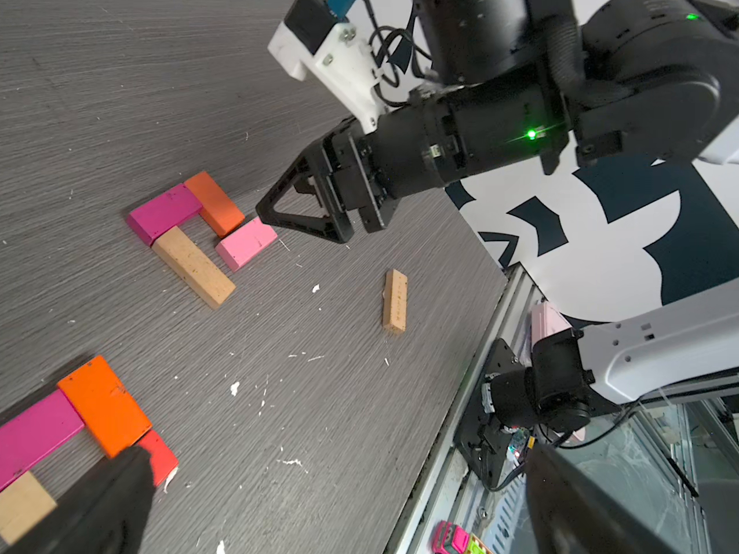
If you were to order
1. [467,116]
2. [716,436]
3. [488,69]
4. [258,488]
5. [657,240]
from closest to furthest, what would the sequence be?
[488,69]
[467,116]
[258,488]
[657,240]
[716,436]

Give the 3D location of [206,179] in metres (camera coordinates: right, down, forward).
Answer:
(-0.164, -0.091, 0.367)

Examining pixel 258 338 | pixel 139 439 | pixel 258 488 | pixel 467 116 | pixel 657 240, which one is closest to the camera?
pixel 467 116

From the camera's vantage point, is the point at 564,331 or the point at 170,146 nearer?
the point at 170,146

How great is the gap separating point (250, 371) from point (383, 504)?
0.175 metres

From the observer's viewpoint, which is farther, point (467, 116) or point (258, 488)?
point (258, 488)

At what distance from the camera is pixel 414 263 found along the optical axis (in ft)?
1.873

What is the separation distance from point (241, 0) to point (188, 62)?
19.2 centimetres

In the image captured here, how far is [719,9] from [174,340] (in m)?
0.393

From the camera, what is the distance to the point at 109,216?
1.007 ft

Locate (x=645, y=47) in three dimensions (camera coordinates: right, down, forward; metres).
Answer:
(0.128, -0.102, 0.190)

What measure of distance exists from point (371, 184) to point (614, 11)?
154 millimetres

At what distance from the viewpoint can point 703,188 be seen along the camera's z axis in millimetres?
606

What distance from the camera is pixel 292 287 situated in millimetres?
410

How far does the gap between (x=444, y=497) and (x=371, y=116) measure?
0.372m

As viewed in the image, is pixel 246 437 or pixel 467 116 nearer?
pixel 467 116

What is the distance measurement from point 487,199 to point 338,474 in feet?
1.828

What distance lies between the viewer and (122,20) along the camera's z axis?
15.31 inches

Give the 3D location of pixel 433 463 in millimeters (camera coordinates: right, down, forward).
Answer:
(66, 189, 446)

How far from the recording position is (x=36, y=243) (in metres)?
0.264

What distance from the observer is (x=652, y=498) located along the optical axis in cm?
73.9

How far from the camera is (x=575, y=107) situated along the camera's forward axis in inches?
8.18

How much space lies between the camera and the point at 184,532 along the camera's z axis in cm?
26.8
